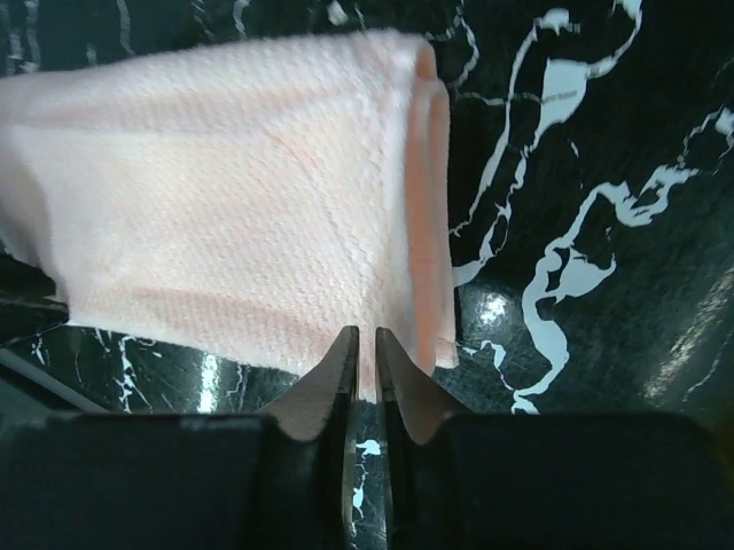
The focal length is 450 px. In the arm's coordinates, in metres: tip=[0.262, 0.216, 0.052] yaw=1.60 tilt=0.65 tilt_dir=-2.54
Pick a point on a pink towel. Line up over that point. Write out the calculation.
Pink towel: at (235, 201)
Spot straight below the gripper: (380, 322)
Gap right in the image ≈ -0.061 m
Gap up in the image ≈ 0.040 m
Image right, in the arm's axes = (cos(yaw), sin(yaw)) = (cos(1.60), sin(1.60)) = (-0.029, 1.000)
Image up, in the arm's axes = (-sin(yaw), cos(yaw)) = (-1.000, -0.029)
Move = gap right * image right + gap up * image up = -0.061 * (-0.029, 1.000) + 0.040 * (-1.000, -0.029) = (-0.038, -0.062) m
Target = tip + move = (0.262, 0.216) + (-0.038, -0.062) = (0.224, 0.154) m
Length of the move = sqrt((-0.038)^2 + (-0.062)^2) = 0.073 m
Lined up to begin with (within 0.02 m)? 0.073 >= 0.02, so no
